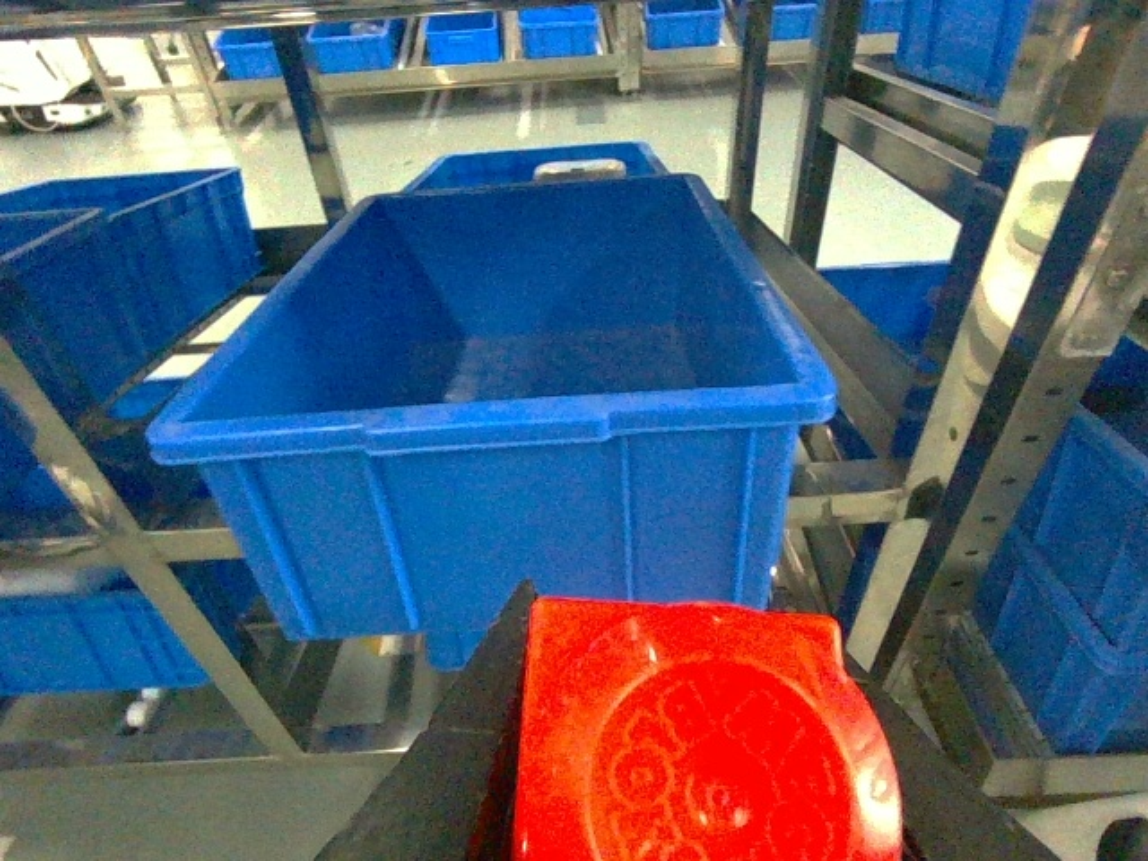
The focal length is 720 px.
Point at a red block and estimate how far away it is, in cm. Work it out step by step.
Pixel: (689, 729)
Endpoints: (519, 729), (881, 729)
Size in pixels = 881 - 519 = 362 px
Physical size ≈ 3.4 cm
Depth = focal length * physical size / size in pixels = 720 * 3.4 / 362 = 6.8 cm
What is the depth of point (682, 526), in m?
0.401
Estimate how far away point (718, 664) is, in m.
0.068
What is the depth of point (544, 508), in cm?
38.8
